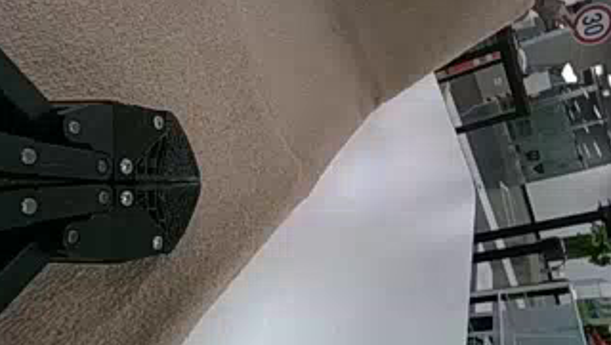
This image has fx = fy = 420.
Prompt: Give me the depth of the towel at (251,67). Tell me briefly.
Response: 11.0 inches or so.

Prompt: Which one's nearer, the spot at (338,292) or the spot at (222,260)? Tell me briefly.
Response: It's the spot at (222,260).

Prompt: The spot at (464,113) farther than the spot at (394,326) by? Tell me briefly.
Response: by 213.2 inches

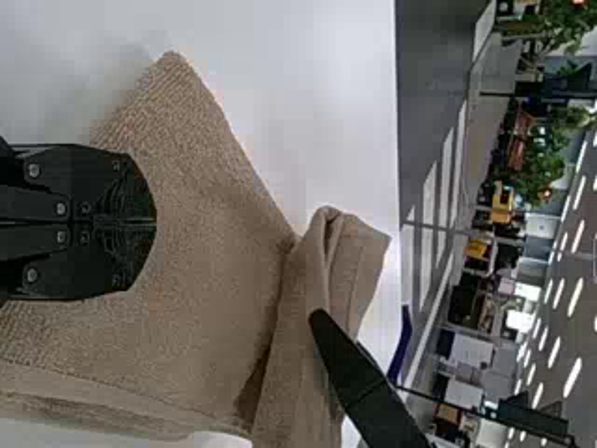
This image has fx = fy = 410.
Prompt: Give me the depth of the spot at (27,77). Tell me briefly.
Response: 6.1 inches or so.

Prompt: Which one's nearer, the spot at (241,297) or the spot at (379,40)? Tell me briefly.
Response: It's the spot at (241,297).

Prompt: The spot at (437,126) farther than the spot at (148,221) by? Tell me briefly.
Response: by 169.9 inches

